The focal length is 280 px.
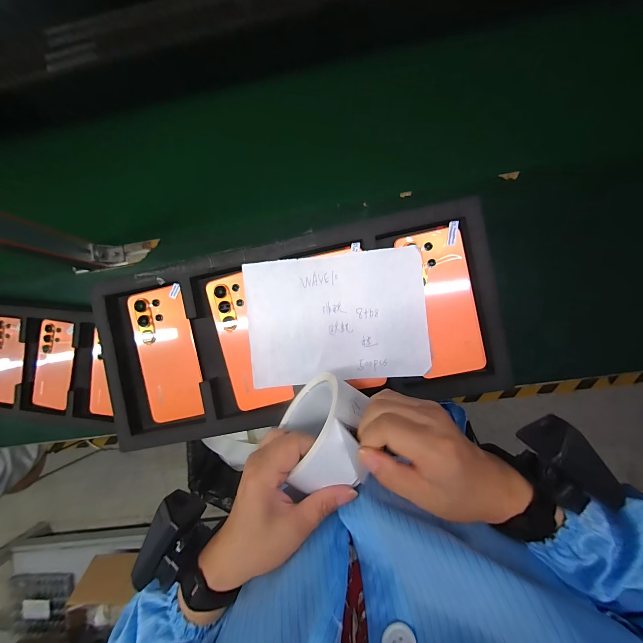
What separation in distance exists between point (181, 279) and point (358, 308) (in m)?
0.223

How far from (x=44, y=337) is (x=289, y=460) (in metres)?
0.624

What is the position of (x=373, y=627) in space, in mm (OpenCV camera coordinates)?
(33, 191, 177)

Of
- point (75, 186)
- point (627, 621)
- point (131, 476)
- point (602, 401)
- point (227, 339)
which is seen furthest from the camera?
point (131, 476)

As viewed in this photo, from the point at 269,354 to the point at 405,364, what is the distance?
16.0cm

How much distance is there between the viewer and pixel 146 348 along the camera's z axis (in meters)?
0.369

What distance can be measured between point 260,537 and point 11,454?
1.058m

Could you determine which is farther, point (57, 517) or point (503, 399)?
point (57, 517)

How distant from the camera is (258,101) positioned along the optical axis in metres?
0.607

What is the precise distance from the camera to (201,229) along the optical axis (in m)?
0.604

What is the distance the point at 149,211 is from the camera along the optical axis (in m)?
0.595

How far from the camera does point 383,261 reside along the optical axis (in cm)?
32.8

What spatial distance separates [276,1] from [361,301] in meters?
0.656

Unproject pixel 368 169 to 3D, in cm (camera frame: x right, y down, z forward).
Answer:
(11.3, -36.1, 67.6)

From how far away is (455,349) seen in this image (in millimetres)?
337

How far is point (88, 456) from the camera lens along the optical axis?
1328mm

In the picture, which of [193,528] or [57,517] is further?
[57,517]

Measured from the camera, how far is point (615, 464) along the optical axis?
113.5 cm

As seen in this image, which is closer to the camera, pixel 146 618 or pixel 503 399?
pixel 146 618

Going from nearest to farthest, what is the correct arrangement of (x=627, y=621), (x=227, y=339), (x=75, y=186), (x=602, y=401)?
(x=627, y=621), (x=227, y=339), (x=75, y=186), (x=602, y=401)

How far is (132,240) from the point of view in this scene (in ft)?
1.947

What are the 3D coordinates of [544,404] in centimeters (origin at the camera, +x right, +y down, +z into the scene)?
(92.0, 34.2, 117.1)

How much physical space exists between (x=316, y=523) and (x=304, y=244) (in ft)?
0.902
